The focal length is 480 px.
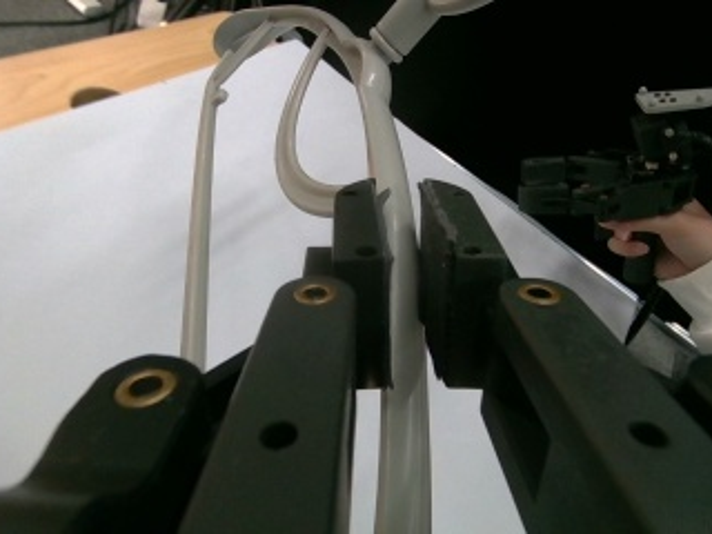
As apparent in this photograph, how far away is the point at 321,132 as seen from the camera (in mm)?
496

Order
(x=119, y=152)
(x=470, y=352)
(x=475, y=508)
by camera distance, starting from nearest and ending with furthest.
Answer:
(x=470, y=352)
(x=475, y=508)
(x=119, y=152)

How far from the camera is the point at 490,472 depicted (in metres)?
0.335

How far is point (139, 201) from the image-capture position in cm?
36.8

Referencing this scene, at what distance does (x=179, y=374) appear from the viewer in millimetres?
66

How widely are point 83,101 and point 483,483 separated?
1.529ft

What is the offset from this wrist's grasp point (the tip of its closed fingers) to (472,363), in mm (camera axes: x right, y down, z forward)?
(14, 23, -17)

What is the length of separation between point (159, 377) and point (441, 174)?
0.495 m

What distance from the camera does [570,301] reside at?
0.250ft

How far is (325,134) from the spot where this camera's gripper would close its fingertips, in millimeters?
412

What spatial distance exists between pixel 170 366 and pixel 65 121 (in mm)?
401

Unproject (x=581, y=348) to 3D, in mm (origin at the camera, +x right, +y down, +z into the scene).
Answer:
(31, 11, 65)

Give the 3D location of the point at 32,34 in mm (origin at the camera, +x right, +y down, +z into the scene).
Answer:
(-911, -656, 1383)

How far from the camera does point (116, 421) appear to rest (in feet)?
0.189

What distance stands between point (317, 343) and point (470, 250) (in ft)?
0.114

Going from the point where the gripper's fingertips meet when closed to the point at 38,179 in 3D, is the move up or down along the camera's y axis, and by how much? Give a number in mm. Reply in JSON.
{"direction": "up", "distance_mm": 58}

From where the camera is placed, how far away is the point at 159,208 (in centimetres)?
37.1

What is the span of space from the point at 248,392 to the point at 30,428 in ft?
0.875

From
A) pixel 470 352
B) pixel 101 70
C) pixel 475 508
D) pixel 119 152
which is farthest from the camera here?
pixel 101 70

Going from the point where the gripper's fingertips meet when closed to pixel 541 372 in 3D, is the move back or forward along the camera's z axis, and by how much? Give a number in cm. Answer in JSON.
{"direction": "back", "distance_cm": 4.5}

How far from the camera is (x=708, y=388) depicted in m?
0.059

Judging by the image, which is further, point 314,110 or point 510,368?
point 314,110

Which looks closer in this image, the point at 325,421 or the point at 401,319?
the point at 325,421

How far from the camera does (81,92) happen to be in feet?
1.477

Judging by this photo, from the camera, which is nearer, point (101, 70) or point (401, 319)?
point (401, 319)

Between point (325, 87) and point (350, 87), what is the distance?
0.035 m

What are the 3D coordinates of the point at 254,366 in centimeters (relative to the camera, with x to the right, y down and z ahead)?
(-1.3, 1.3, 6.3)
